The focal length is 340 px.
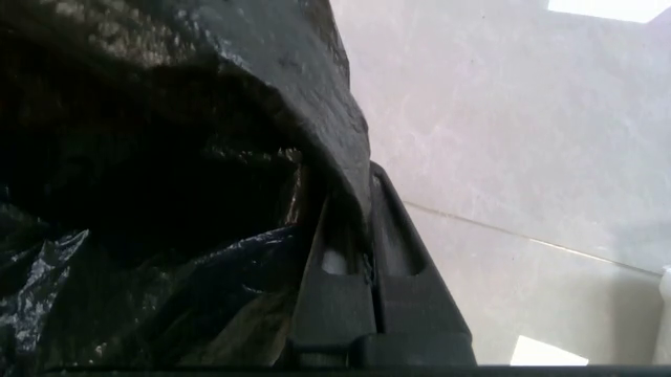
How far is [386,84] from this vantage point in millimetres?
334

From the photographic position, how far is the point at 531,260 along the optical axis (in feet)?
0.988

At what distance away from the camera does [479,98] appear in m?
0.314

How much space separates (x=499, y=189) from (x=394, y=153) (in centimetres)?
10.2

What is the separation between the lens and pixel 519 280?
0.991 ft

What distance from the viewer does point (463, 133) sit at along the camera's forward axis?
31.8 centimetres

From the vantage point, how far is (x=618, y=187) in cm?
28.8

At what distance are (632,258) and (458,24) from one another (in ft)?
0.842

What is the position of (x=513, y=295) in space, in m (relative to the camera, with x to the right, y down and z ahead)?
(0.161, 0.096, 0.302)

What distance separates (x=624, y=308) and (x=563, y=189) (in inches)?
4.48

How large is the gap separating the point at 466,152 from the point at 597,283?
0.159 m

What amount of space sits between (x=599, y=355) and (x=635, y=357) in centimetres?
3.0

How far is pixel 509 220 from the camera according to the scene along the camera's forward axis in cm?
30.7

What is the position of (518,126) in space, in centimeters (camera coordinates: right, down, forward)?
(16.8, -5.7, 30.7)

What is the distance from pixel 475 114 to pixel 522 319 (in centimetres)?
19.1

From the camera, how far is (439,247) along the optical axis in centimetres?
31.9

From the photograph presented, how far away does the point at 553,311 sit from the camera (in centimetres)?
29.7

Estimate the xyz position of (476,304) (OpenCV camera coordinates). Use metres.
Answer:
(0.130, 0.106, 0.308)
